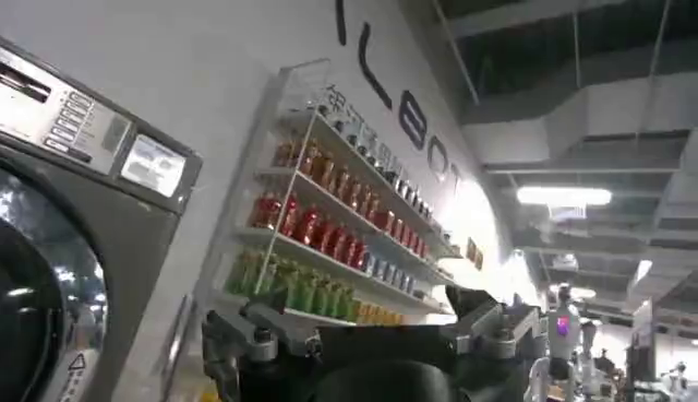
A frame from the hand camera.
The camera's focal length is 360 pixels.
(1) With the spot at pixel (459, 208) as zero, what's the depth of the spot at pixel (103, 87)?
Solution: -3.3 m
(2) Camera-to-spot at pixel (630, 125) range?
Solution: 4.1 m
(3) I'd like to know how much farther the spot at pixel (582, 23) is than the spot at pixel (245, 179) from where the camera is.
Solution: 1.6 m
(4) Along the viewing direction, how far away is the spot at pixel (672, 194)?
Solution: 4.6 m
